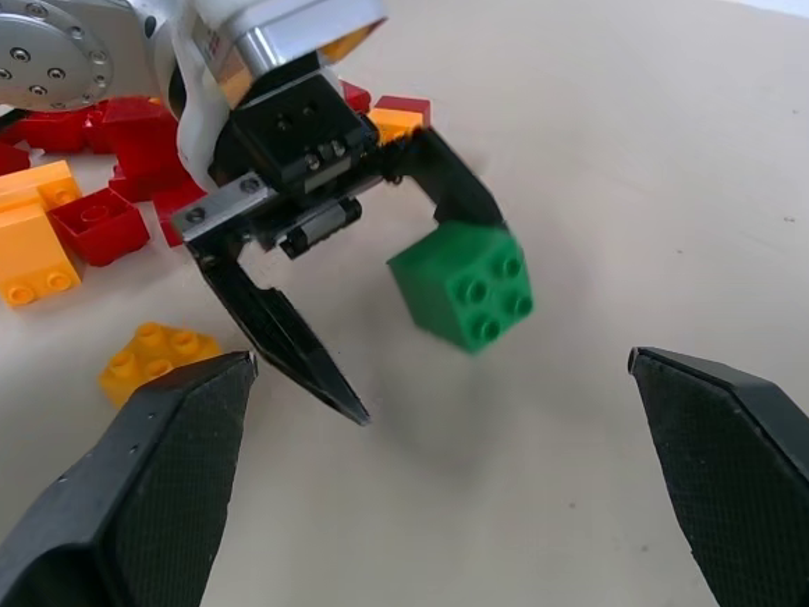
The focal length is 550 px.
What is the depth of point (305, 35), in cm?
14.6
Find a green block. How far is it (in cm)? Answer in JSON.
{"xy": [462, 281], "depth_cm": 17.8}
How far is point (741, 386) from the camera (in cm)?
7.5
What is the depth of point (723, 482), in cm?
7.4
